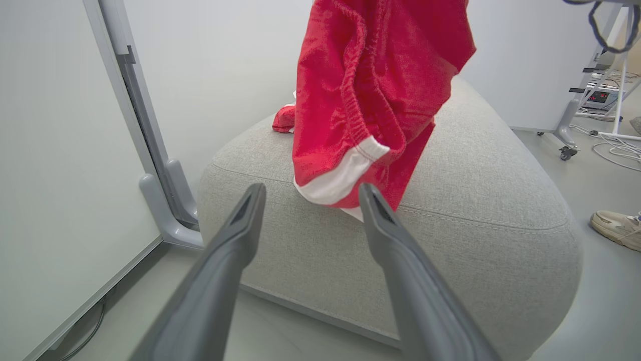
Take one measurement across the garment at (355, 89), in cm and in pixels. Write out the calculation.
Physical size ~ 12.4 cm
Edge pixels: (297, 70), (433, 116)
Apparent size = sqrt((433 - 297)**2 + (116 - 70)**2) = 144 px
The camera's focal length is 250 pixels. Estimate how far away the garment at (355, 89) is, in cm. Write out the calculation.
Depth = focal length * physical size / apparent size = 250 * 12.4 / 144 = 21.5 cm
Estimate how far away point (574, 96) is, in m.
1.078
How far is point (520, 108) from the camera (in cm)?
117.3
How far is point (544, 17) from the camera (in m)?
0.983
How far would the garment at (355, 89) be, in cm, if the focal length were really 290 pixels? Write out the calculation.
Depth = focal length * physical size / apparent size = 290 * 12.4 / 144 = 25.0 cm
